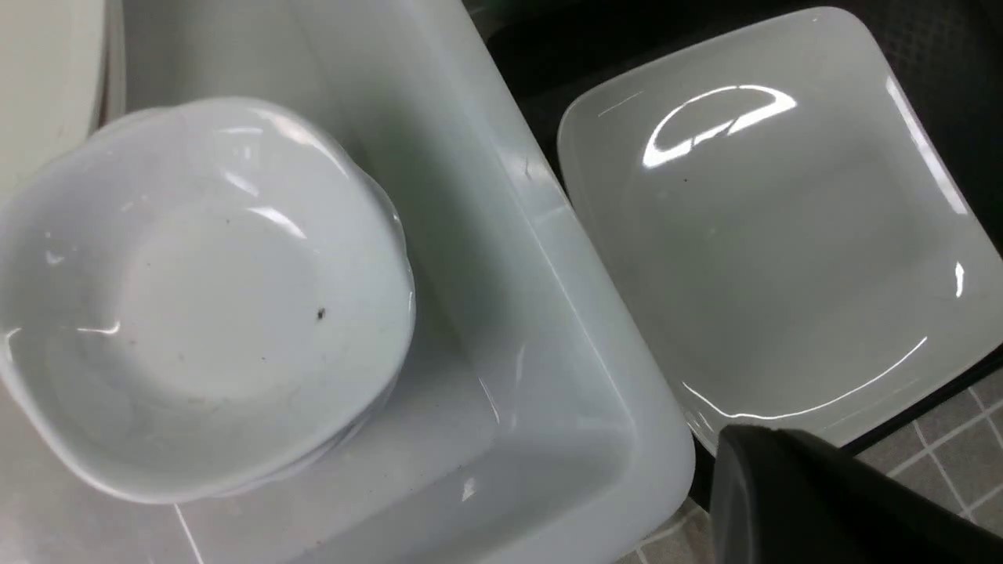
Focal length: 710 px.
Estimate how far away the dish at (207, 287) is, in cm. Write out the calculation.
Actual span ≈ 13.0 cm
Edge pixels: (103, 132), (296, 461)
Span in pixels = √((296 - 103)² + (461 - 132)²) = 381 px
Depth = focal length · actual span / span in pixels = 710 · 13.0 / 381 = 24.2 cm
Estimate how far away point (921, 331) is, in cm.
42.5
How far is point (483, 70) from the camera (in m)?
0.260
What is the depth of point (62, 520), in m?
0.320
